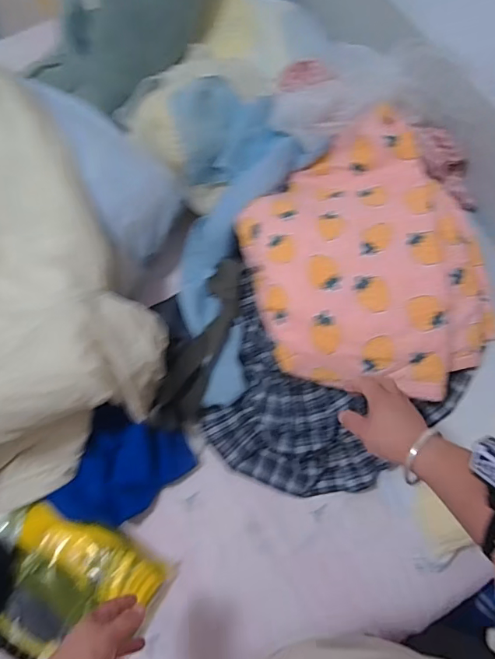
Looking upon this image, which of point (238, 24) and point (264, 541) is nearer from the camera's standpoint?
point (264, 541)

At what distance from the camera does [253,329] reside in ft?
2.58

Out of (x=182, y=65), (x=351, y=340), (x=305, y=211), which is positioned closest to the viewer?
(x=351, y=340)

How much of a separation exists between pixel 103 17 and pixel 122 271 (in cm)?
45.6

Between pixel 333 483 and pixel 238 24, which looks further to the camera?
pixel 238 24

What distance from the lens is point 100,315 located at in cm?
68.7

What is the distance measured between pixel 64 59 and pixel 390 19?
0.61 m

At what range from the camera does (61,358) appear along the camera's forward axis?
63.9 centimetres

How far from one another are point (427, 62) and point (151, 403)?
0.71 metres

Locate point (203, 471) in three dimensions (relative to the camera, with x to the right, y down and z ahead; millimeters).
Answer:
(-73, 244, 797)

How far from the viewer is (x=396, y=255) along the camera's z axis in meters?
0.69

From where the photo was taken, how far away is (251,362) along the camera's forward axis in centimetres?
78.9

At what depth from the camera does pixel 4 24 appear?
1.29 metres

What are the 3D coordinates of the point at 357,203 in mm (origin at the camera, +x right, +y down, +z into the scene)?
(173, -193, 740)

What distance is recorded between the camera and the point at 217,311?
2.714ft

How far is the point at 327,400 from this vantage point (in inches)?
29.51

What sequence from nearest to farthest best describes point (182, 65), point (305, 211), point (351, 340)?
point (351, 340), point (305, 211), point (182, 65)

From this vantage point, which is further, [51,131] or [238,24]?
[238,24]

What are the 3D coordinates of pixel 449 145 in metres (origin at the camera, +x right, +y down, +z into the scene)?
(0.333, -0.298, 0.782)

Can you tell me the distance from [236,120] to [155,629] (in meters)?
0.84

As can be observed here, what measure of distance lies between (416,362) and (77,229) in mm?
540

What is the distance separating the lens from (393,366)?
67.8 centimetres

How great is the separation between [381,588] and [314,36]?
3.152ft
